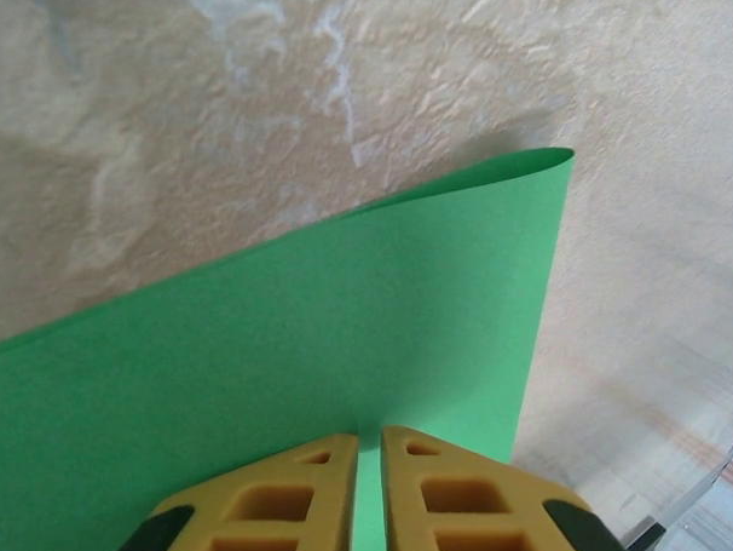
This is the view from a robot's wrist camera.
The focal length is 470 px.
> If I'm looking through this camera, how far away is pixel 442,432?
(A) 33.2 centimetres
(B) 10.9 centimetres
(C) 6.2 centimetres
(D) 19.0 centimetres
B
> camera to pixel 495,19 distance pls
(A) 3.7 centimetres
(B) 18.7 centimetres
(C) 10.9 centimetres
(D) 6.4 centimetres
D
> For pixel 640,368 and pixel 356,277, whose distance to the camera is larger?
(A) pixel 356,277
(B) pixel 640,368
B
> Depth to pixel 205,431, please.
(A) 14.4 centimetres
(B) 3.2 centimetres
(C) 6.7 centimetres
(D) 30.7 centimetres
C
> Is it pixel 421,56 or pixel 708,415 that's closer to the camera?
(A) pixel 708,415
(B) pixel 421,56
B
